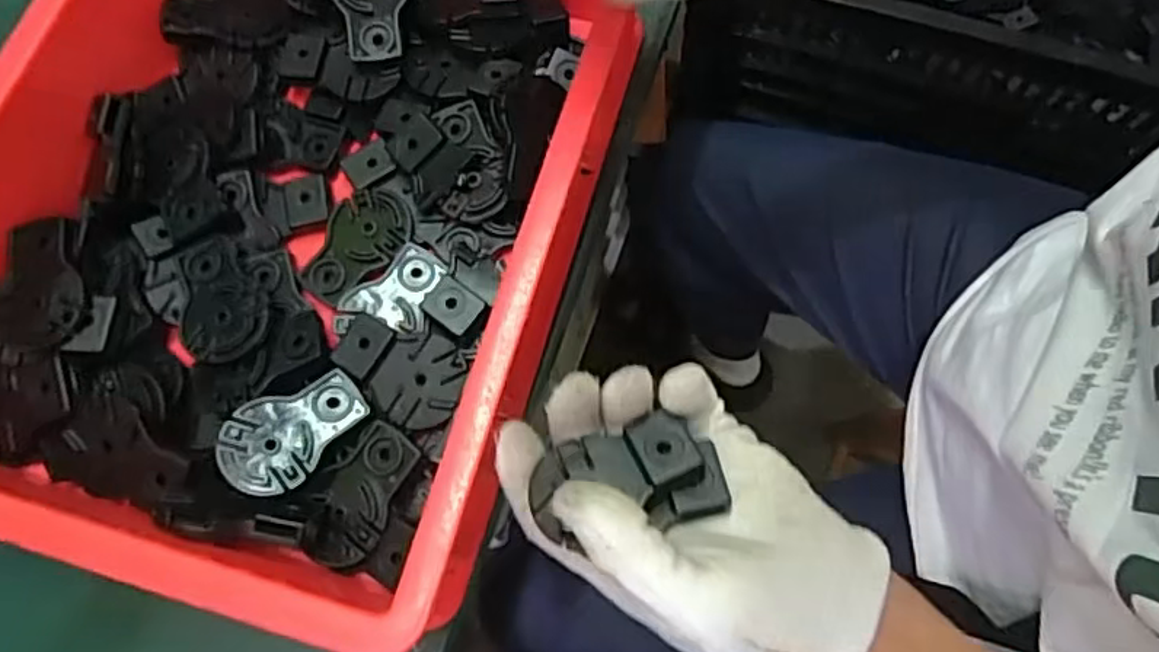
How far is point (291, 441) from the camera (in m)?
0.35
